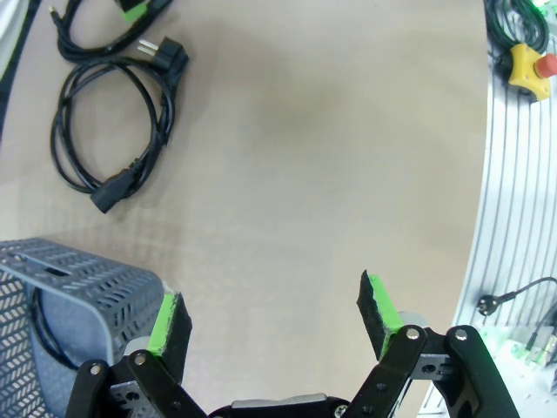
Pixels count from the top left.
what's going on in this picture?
a gripper with black and green fingers is over a beige surface with coiled black power cables, a grey-blue plastic basket on the left and a yellow box with a red button at the top right.
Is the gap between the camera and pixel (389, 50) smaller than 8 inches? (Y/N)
N
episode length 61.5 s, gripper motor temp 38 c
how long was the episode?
61.5 s
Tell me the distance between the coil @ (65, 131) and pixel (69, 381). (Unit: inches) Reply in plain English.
roughly 12.8 inches
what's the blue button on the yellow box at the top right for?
the button is red, not blue; it looks like an emergency stop
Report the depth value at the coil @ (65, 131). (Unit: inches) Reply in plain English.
Approximately 11.2 inches.
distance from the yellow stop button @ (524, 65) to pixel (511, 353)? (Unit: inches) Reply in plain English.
That's roughly 19.2 inches.
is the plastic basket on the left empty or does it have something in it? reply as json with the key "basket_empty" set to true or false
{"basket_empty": false}
